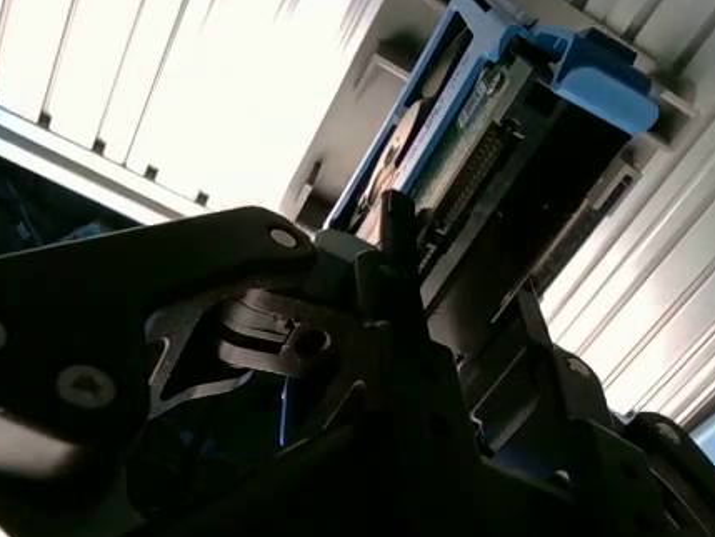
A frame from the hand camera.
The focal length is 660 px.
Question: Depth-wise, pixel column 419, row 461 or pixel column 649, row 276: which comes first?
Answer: Pixel column 419, row 461

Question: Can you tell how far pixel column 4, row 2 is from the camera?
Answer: About 444 millimeters

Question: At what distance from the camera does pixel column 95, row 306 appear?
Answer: About 83 millimeters

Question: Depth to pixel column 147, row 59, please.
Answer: About 454 millimeters

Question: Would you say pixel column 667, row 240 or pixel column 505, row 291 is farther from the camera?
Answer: Pixel column 667, row 240

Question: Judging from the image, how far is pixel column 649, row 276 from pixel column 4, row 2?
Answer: About 488 millimeters

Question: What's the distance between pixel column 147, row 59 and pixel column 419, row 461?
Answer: About 435 millimeters

